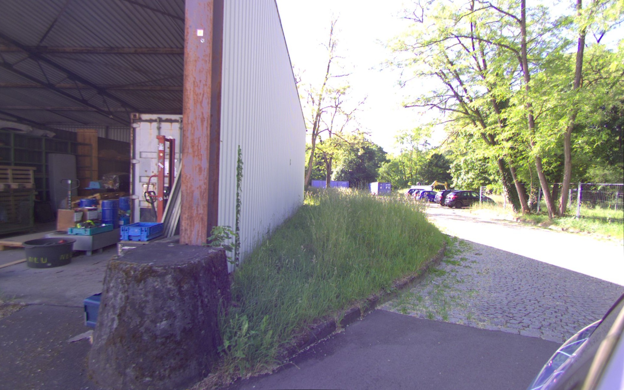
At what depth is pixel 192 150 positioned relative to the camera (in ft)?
11.4

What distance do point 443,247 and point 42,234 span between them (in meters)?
8.79

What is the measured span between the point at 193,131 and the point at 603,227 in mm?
15900

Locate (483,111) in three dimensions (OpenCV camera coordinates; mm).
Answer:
(11502, -5044, 21132)

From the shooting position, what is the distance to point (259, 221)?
615 centimetres

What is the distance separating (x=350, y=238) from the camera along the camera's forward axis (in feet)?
21.1

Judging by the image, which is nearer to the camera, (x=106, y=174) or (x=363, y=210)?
(x=363, y=210)

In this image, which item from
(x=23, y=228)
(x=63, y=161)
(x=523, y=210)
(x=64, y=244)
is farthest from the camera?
(x=523, y=210)

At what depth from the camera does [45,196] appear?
1095 centimetres

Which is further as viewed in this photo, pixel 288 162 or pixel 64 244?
pixel 288 162

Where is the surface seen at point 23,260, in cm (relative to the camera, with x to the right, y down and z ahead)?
(-441, 104, 501)

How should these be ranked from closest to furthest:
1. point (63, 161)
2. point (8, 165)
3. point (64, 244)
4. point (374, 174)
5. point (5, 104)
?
point (64, 244) → point (8, 165) → point (63, 161) → point (5, 104) → point (374, 174)

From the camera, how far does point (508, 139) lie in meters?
18.0

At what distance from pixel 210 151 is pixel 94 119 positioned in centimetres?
1757

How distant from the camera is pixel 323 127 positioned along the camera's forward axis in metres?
28.0

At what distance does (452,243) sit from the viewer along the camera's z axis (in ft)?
30.7

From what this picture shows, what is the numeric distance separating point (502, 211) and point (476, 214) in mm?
1497

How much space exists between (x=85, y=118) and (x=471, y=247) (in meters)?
19.3

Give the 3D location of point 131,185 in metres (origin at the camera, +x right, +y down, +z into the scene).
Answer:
(-3.57, -0.12, 6.53)

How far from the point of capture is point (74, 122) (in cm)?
1835

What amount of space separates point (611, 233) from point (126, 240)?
15.7m

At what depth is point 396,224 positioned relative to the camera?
7.47m

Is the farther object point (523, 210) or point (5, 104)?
point (523, 210)
